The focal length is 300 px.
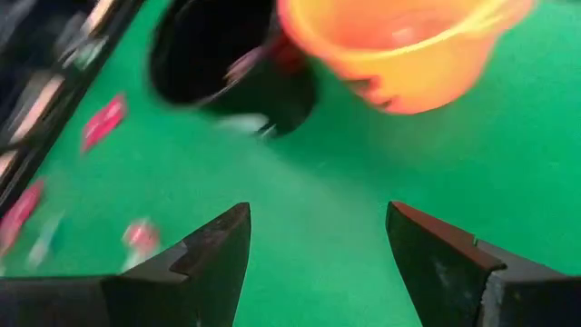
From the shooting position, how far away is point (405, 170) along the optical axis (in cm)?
25.1

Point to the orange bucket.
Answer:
(399, 45)

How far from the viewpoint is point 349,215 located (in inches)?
10.35

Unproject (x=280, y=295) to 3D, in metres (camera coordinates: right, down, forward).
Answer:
(-0.013, 0.122, 0.271)

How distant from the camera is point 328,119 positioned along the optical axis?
0.300 m

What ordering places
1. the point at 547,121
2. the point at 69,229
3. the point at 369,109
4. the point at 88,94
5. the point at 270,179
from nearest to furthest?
the point at 547,121 < the point at 369,109 < the point at 270,179 < the point at 69,229 < the point at 88,94

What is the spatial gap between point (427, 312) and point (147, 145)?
0.433 meters

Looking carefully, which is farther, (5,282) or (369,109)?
(369,109)

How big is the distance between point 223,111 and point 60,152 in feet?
1.625

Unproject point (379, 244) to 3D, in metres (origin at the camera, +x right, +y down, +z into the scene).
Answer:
(0.070, 0.067, 0.245)

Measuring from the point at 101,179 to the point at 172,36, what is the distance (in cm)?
29.1

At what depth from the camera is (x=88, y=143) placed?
50.5 cm

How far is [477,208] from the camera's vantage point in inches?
8.66

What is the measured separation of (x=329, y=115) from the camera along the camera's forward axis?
0.300 meters

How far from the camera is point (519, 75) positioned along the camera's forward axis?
9.09 inches

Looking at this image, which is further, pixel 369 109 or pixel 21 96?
pixel 21 96

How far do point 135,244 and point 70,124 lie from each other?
1.103 ft

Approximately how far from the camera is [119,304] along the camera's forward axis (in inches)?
1.50
